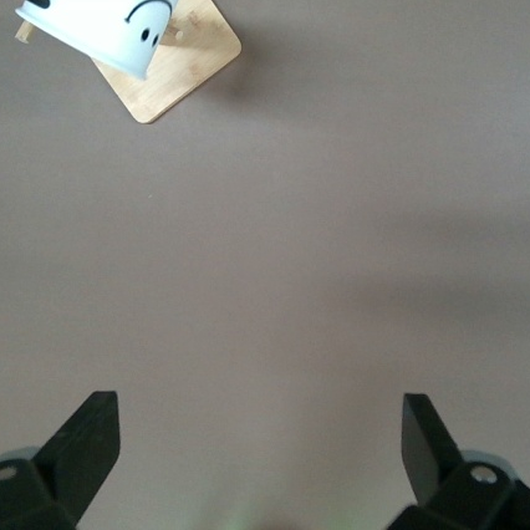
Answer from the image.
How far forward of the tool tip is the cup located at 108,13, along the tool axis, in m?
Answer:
about 0.15 meters
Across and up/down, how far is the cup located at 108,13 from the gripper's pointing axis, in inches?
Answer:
left by 4 inches, up by 7 inches
